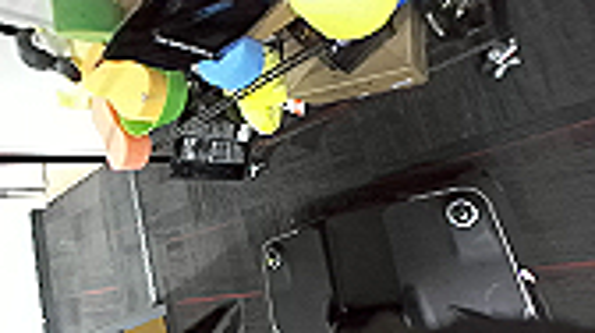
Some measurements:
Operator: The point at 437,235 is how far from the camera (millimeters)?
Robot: 672 mm.
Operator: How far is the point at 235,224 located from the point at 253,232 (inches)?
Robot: About 4.3 in.
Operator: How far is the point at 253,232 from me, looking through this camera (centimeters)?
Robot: 134.7 cm.
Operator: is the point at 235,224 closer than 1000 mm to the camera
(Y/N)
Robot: N
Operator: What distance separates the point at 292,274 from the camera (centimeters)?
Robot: It's 89.8 cm away.
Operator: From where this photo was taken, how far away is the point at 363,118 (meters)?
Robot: The point at 363,118 sits about 1.039 m away.
